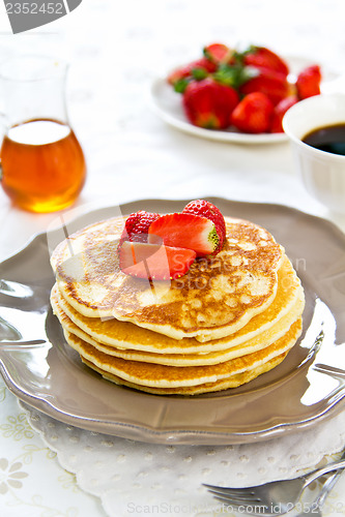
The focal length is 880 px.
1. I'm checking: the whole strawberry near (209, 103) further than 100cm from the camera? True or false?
false
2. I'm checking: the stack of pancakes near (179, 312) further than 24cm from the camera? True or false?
true
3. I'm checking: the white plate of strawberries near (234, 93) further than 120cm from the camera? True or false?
false
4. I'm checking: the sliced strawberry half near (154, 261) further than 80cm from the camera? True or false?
false
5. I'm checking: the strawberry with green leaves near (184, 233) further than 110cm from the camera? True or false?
false
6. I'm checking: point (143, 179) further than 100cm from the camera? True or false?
false
